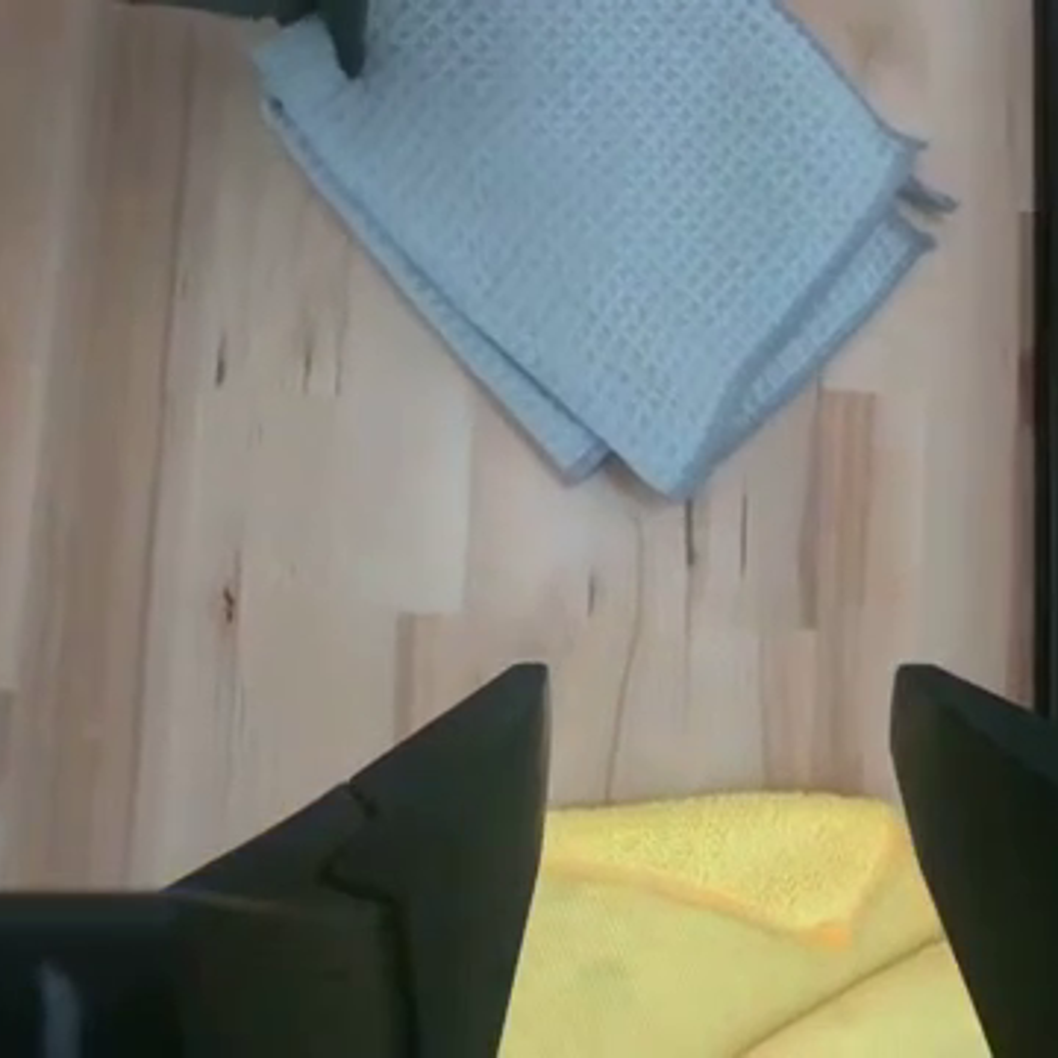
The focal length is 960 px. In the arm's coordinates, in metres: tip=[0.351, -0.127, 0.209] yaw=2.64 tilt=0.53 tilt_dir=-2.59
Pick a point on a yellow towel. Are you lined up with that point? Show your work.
Yellow towel: at (730, 909)
Spot straight below the gripper: (483, 650)
Gap right in the picture ≈ 0.086 m
Gap up in the picture ≈ -0.090 m
Picture right, in the arm's axes = (cos(yaw), sin(yaw)) = (cos(2.64), sin(2.64)) = (-0.877, 0.481)
Picture up, in the arm's axes = (-sin(yaw), cos(yaw)) = (-0.481, -0.877)
Move = gap right · picture right + gap up · picture up = 0.086 · (-0.877, 0.481) + (-0.090) · (-0.481, -0.877) = (-0.032, 0.120) m
Goal = tip + move = (0.351, -0.127) + (-0.032, 0.120) = (0.319, -0.007) m
Length of the move = √((-0.032)² + 0.120²) = 0.124 m
Lined up (within 0.02 m)? 0.124 ≥ 0.02, so no
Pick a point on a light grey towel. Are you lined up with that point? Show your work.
Light grey towel: at (606, 166)
Spot straight below the gripper: (483, 650)
Gap right in the picture ≈ 0.041 m
Gap up in the picture ≈ 0.174 m
Picture right, in the arm's axes = (cos(yaw), sin(yaw)) = (cos(2.64), sin(2.64)) = (-0.877, 0.481)
Picture up, in the arm's axes = (-sin(yaw), cos(yaw)) = (-0.481, -0.877)
Move = gap right · picture right + gap up · picture up = 0.041 · (-0.877, 0.481) + 0.174 · (-0.481, -0.877) = (-0.120, -0.133) m
Goal = tip + move = (0.351, -0.127) + (-0.120, -0.133) = (0.231, -0.260) m
Length of the move = √((-0.120)² + (-0.133)²) = 0.179 m
Lined up (within 0.02 m)? 0.179 ≥ 0.02, so no
